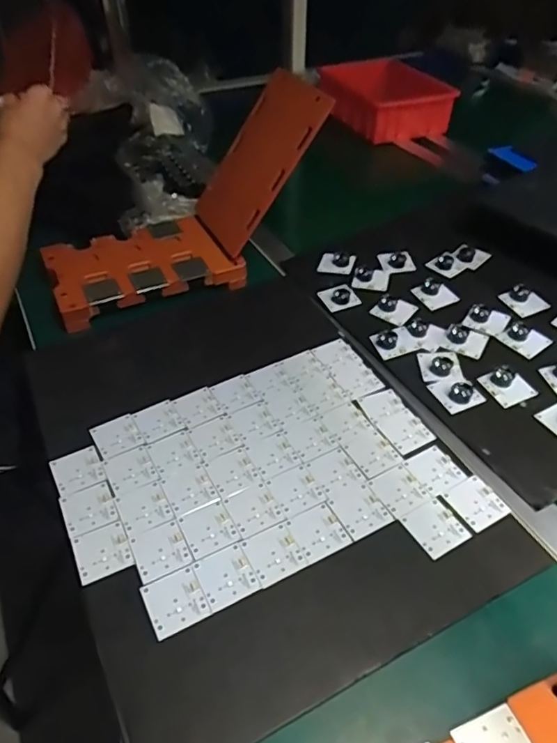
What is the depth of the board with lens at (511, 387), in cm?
61.3
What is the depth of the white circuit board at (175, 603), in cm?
44.7
